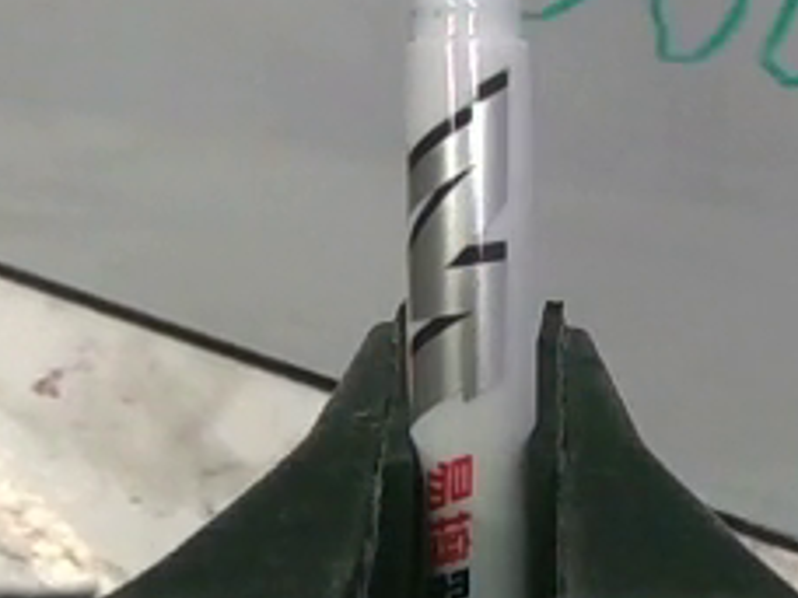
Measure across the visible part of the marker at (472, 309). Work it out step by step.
Physical size: about 1.0 cm
Edge pixels: (407, 309), (537, 309)
Size in the image = 537 - 407 = 130 px
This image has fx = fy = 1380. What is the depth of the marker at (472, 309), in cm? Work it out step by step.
Depth = focal length * physical size / size in the image = 1380 * 1.0 / 130 = 10.6 cm
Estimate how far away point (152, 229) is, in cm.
33.2
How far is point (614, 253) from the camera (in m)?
0.288
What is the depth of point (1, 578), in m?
0.357
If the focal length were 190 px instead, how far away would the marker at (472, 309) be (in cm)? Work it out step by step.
Depth = focal length * physical size / size in the image = 190 * 1.0 / 130 = 1.5 cm
